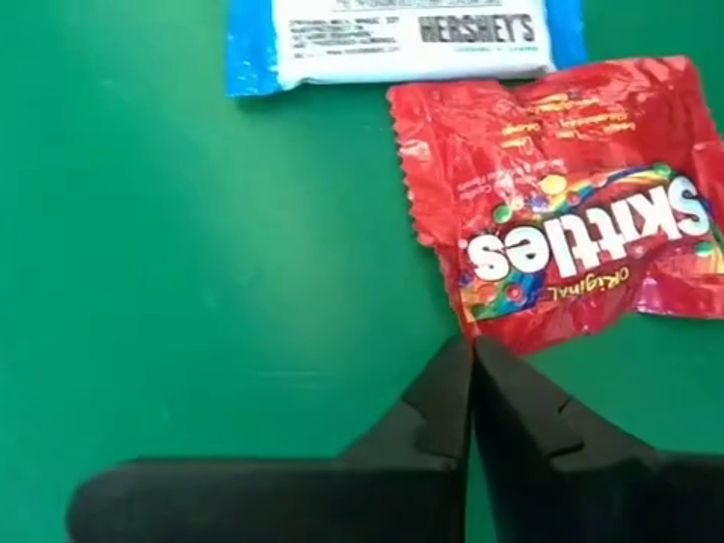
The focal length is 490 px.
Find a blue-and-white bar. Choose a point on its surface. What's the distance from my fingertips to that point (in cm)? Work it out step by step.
Where the fingertips would meet: at (475, 361), depth ≈ 11.0 cm
Blue-and-white bar: at (395, 36), depth ≈ 12.3 cm
Ahead = object depth − fingertip depth = 12.3 − 11.0 = 1.3 cm
Right of the fingertips ≈ -1.9 cm
Down from the fingertips ≈ -7.9 cm
Distance = √(ahead² + right² + down²) = √(1.3² + (-1.9)² + (-7.9)²) = 8.2 cm
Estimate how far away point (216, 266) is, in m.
0.111
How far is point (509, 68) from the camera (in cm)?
12.7
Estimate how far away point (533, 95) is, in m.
0.125
